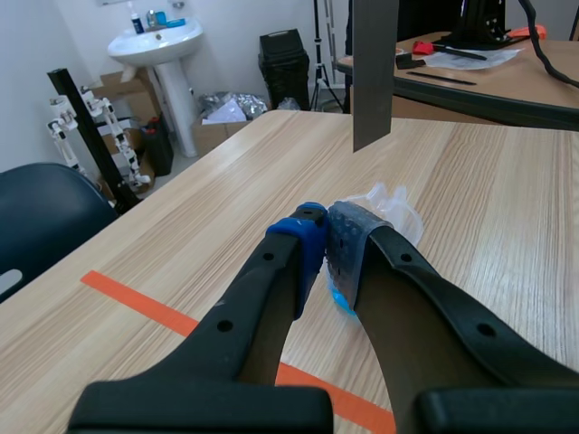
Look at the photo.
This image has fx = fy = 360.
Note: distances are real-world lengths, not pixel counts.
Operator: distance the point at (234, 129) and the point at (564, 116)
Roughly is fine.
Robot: 188 centimeters
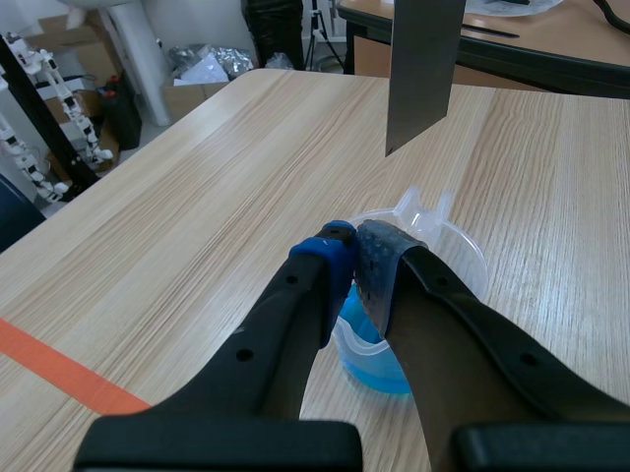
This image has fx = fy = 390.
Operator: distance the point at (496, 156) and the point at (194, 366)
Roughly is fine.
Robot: 36 centimeters
